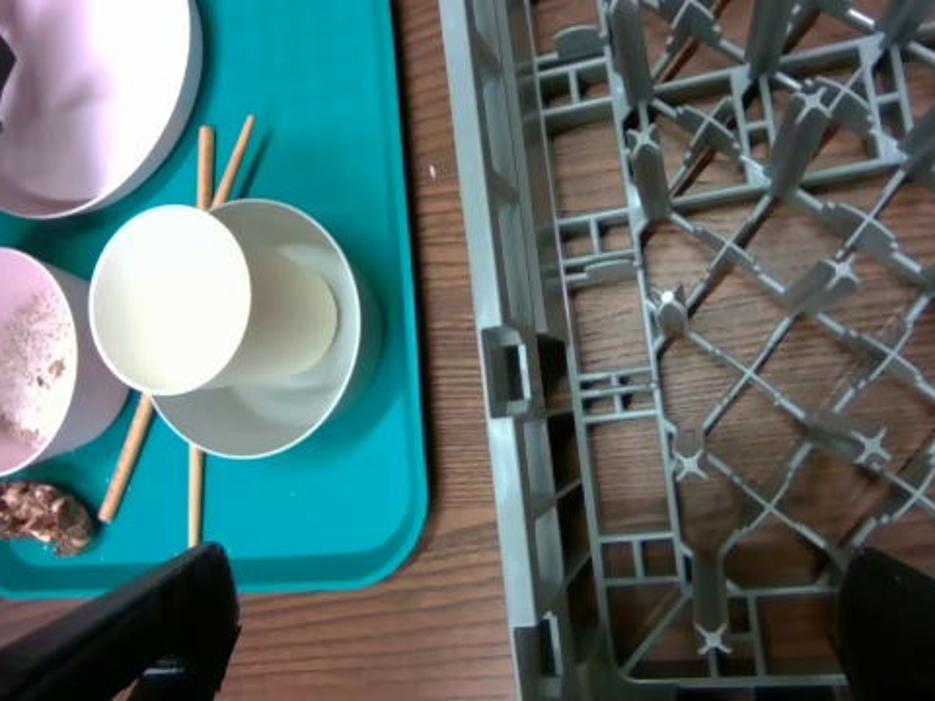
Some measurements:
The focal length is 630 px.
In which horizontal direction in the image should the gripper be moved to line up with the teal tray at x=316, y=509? left
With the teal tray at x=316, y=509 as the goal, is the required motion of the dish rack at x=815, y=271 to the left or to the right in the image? left
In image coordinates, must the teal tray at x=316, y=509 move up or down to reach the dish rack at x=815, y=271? up
